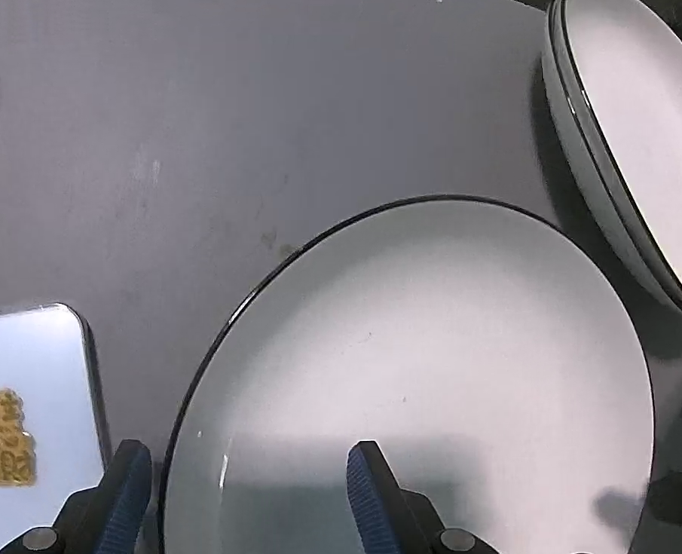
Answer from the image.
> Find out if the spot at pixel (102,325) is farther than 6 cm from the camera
Yes.
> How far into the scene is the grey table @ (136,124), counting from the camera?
13.0 cm.
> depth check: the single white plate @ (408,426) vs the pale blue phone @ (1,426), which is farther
The single white plate.
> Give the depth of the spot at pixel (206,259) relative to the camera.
12.9 cm.
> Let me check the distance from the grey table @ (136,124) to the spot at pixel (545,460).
18.2 cm.
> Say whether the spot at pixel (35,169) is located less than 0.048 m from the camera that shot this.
No.
